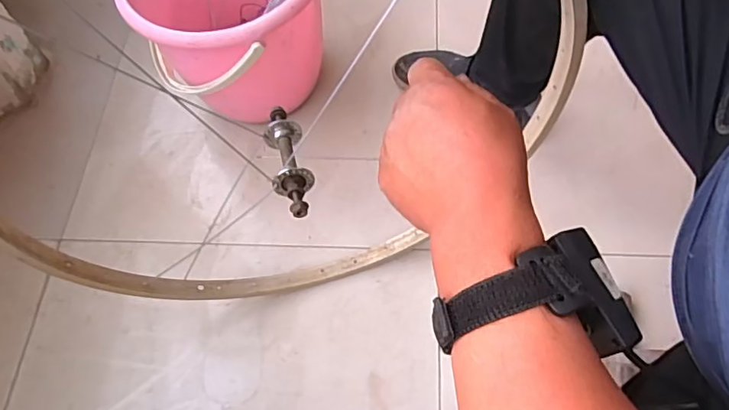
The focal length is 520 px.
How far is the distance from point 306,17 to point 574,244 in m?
0.554

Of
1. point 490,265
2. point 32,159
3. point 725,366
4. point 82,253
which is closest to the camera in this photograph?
point 490,265

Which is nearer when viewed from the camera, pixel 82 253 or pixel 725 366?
pixel 725 366

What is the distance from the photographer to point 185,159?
884 mm

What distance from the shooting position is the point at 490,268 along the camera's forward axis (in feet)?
0.829

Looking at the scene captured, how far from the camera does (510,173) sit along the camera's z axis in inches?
11.30

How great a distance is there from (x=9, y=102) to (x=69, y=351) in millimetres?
464

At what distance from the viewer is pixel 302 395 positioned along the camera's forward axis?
69.9cm

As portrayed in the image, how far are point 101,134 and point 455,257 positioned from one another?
2.677 feet

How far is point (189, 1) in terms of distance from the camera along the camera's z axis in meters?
0.855

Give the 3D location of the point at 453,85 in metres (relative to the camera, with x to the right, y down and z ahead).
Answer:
(0.053, -0.072, 0.313)

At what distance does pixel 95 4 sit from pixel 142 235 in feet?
1.781

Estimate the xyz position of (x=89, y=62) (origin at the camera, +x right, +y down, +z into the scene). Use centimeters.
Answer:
(-52.9, -27.4, 100.0)

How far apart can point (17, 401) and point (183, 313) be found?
0.238 m

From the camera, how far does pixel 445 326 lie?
257mm

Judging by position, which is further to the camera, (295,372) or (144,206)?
(144,206)

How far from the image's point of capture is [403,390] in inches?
27.61

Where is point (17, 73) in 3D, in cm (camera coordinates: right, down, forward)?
(-59.1, -22.3, 88.8)

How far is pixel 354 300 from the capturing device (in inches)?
29.71

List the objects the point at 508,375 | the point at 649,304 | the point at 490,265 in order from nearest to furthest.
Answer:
the point at 508,375 < the point at 490,265 < the point at 649,304

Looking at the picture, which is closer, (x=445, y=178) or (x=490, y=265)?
(x=490, y=265)

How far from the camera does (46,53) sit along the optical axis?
0.969 meters

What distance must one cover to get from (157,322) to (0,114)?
19.47 inches
